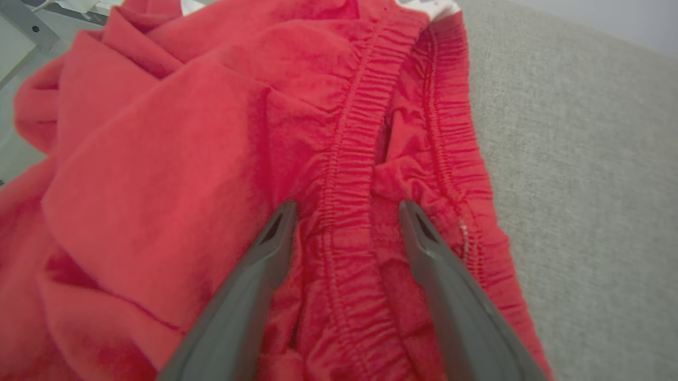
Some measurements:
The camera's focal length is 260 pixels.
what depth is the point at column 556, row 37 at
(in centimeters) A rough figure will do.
Somewhere near 11 cm.
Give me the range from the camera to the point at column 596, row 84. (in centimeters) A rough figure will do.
11 cm or so.
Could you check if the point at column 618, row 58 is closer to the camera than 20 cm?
yep
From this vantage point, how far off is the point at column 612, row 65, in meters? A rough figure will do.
0.10 m, roughly.
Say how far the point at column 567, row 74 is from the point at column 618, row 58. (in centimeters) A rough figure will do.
Around 2 cm, point to point.
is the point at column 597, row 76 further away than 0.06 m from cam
yep
